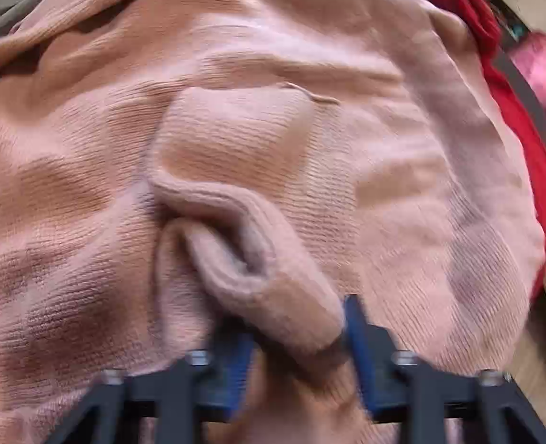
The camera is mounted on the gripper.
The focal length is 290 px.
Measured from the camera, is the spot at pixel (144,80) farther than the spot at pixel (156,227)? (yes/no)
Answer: yes
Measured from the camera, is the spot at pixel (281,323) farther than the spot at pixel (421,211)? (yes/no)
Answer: no
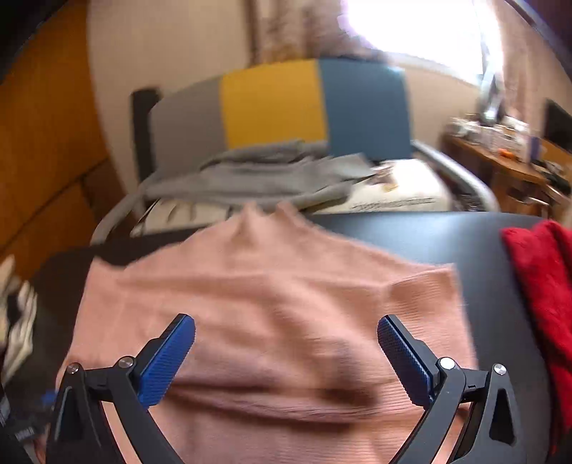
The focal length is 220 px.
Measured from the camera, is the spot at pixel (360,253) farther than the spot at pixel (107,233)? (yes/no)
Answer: no
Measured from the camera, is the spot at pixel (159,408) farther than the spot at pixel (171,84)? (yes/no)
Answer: no
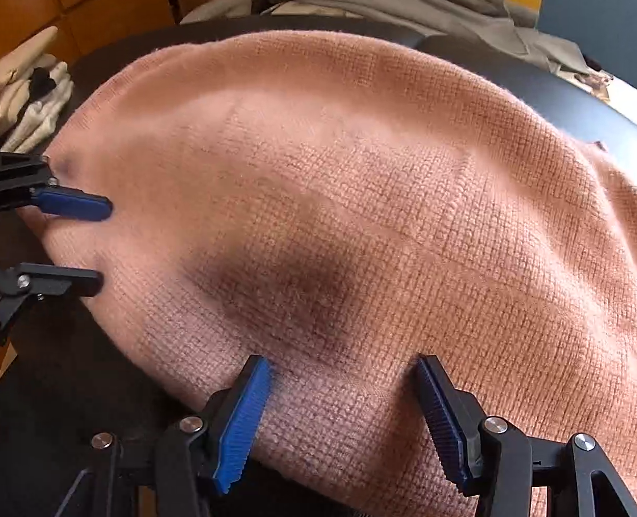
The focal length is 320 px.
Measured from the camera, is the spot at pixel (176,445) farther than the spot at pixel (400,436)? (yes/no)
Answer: no
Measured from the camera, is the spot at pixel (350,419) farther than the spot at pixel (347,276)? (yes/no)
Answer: no
